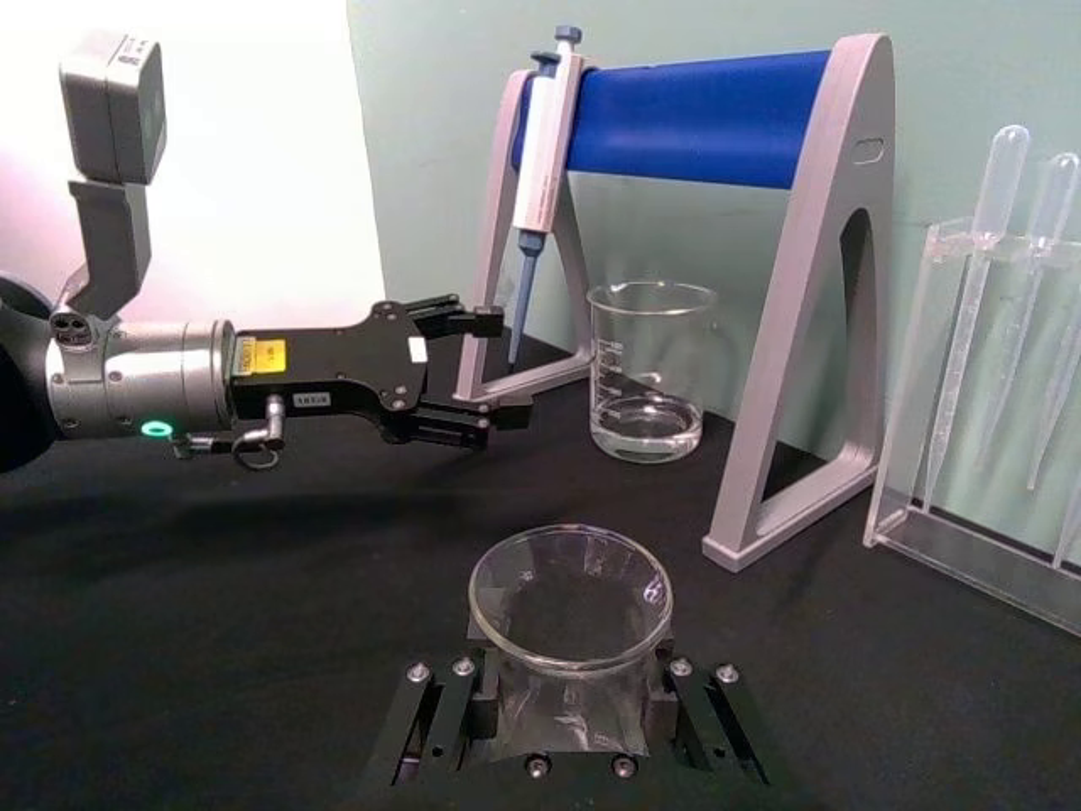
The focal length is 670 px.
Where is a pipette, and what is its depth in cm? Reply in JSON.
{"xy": [1010, 142], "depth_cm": 29.6}
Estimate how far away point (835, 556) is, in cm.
38.3
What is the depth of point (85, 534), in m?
0.428
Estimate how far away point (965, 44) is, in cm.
35.0
